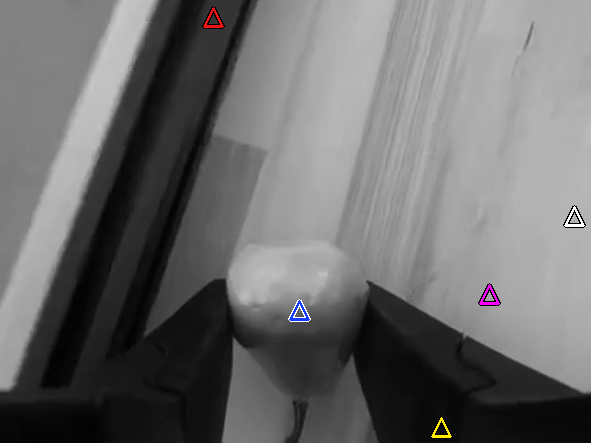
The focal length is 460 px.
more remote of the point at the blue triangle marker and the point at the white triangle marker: the point at the white triangle marker
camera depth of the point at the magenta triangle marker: 12 cm
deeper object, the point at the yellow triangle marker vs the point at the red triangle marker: the point at the red triangle marker
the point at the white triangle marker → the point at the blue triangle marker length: 8 cm
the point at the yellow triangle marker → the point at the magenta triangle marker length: 6 cm
